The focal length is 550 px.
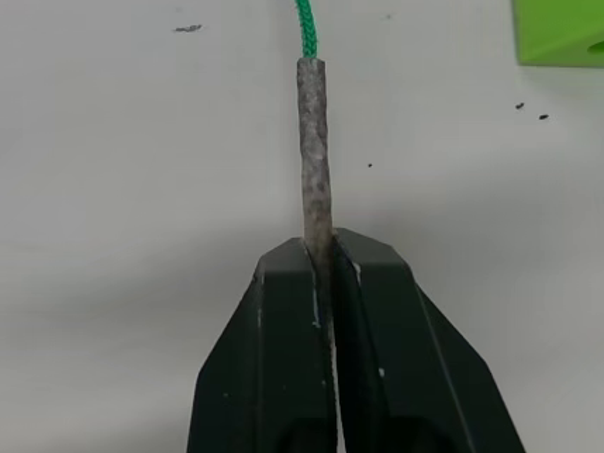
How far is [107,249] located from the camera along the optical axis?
0.361 feet

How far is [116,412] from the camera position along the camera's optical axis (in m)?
0.10

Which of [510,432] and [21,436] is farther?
[21,436]

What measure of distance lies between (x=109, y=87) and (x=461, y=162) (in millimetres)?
78

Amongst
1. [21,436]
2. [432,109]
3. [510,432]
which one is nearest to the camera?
[510,432]

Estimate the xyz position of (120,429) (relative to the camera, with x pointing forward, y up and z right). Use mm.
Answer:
(104, -39, -35)

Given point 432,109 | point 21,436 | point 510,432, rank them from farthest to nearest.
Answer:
point 432,109 → point 21,436 → point 510,432

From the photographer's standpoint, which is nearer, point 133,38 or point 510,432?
point 510,432

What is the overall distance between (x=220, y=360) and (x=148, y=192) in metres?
0.05

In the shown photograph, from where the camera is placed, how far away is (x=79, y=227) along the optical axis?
4.35 inches

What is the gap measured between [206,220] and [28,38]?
0.06 meters

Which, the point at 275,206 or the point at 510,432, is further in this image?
the point at 275,206

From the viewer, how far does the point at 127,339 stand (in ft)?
0.35

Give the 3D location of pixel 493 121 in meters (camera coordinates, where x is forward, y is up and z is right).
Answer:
(0.124, 0.023, 0.042)

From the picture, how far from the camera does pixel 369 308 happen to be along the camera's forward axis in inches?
2.85

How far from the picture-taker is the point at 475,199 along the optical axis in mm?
120

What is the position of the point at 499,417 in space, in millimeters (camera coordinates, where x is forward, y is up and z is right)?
(65, -22, 23)

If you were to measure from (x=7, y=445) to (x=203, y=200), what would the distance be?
6.0 cm

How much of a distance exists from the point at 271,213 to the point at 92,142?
0.04 m

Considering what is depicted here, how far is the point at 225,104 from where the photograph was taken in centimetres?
11.7

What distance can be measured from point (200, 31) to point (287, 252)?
0.190 feet

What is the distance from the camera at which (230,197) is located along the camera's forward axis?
4.47 inches

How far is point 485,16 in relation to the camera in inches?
5.06
